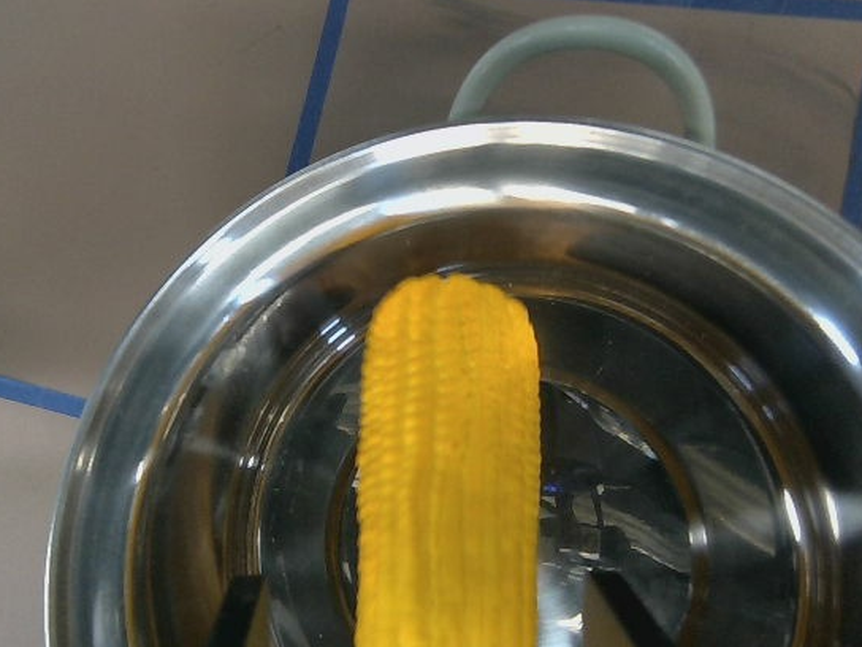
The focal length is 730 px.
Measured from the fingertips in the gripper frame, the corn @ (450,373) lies 1cm right, 4cm up and 6cm forward.
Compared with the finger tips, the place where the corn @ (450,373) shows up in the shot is higher.
